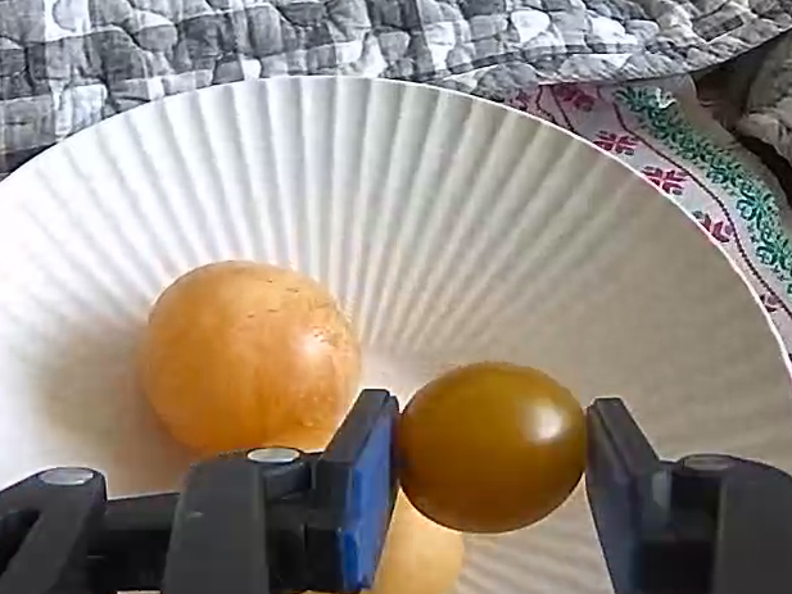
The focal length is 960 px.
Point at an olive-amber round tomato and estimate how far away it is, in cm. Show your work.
Pixel: (493, 439)
Endpoints: (489, 362), (489, 531)
Size in pixels = 531 - 362 = 169 px
Physical size ≈ 2.6 cm
Distance from the camera = focal length × physical size / size in pixels = 960 × 2.6 / 169 = 14.8 cm
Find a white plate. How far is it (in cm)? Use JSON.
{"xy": [465, 230], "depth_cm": 26.5}
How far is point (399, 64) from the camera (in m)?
0.30
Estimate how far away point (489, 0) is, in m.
0.32
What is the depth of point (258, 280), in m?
0.21
